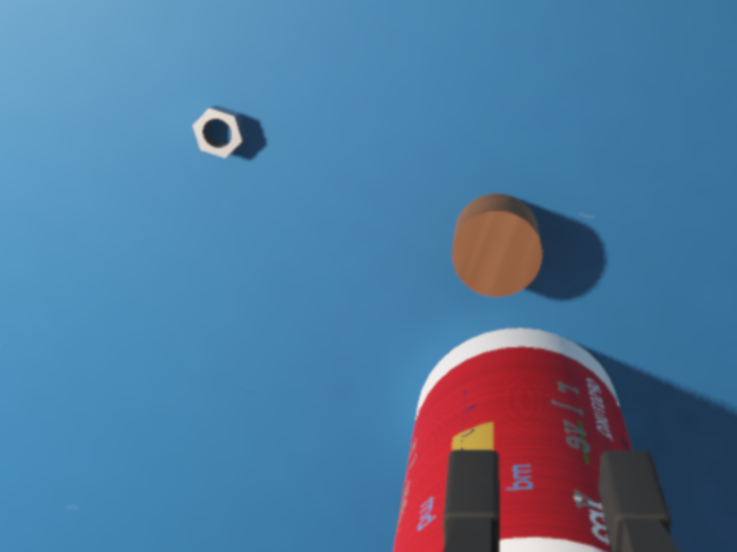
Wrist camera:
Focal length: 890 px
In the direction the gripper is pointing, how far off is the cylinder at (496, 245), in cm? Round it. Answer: About 12 centimetres along the axis.
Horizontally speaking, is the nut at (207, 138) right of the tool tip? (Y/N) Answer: N
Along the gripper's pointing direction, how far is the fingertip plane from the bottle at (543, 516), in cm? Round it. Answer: That'd be 3 centimetres.
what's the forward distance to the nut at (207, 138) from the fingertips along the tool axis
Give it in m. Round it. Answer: Looks like 0.14 metres.
